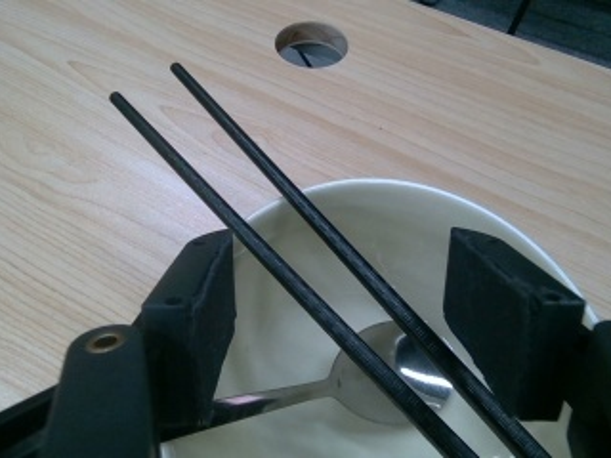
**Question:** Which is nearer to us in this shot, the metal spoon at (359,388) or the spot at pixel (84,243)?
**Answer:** The metal spoon at (359,388).

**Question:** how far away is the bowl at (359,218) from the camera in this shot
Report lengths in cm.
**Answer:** 14.4 centimeters.

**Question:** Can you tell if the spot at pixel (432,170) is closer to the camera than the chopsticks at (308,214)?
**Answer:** No.

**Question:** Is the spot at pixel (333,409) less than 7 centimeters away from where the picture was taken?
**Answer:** No.

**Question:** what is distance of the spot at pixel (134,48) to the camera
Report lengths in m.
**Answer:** 0.274 meters.

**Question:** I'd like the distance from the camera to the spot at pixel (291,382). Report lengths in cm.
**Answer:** 14.7 centimeters.

